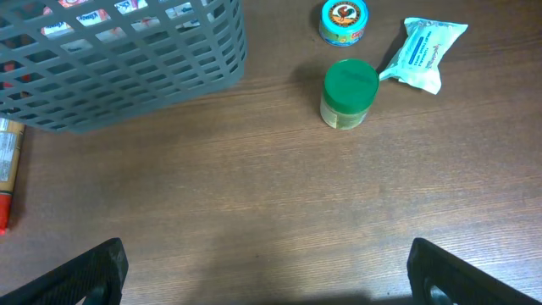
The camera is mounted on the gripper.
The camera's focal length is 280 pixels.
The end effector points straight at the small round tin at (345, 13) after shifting twelve centimetres right and nine centimetres up.
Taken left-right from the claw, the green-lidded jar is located ten centimetres right.
